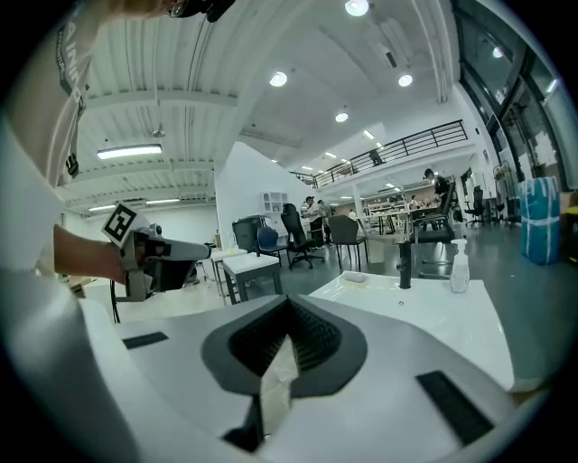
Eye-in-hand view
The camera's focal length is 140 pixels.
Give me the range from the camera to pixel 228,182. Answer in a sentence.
The camera is 2.69 metres from pixel 228,182.
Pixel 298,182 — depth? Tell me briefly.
Approximately 4.96 metres.
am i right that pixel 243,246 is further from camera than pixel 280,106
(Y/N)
N.
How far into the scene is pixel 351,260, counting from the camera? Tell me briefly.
About 2.24 metres.
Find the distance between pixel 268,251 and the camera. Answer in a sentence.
It's 2.24 metres away.
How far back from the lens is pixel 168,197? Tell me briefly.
3.80 metres.
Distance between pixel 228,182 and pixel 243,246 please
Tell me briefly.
About 1.43 metres.
